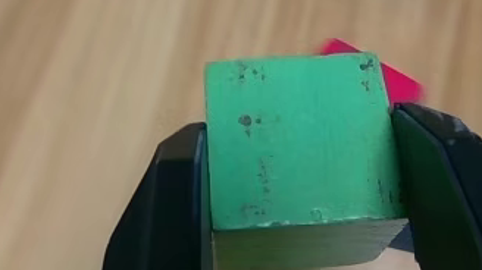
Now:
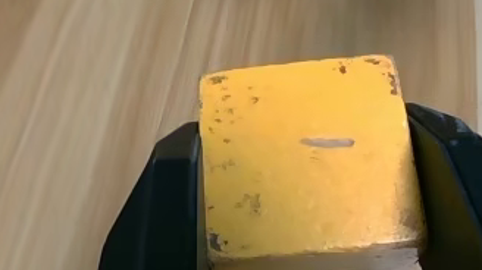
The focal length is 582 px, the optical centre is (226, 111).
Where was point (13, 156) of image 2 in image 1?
[89, 56]
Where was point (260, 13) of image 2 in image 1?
out of view
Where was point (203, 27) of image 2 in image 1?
out of view
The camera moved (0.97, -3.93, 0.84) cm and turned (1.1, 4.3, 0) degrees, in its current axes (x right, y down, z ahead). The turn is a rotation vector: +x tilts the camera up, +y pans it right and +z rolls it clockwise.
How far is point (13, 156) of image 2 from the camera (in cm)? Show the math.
In image 1: (89, 56)
Lens distortion: small
With the camera's turn undone = (89, 56) rotated by (-1.1, -4.3, 0) degrees = (42, 66)
Parallax in y = 66 - 156 = -90 px
Pixels from centre = 66 - 111 = -45 px
Depth = (focal length * move down - pixels from centre * move ahead) / parallax = (582 * (-3.93) - (-45) * 0.84) / (-90) = (-2287.26 - (-37.8)) / (-90) = -2249.46 / (-90) = 25.0 cm
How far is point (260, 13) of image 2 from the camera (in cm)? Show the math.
In image 1: out of view, so can't triangulate
Depth by eye ~ 27.8 cm
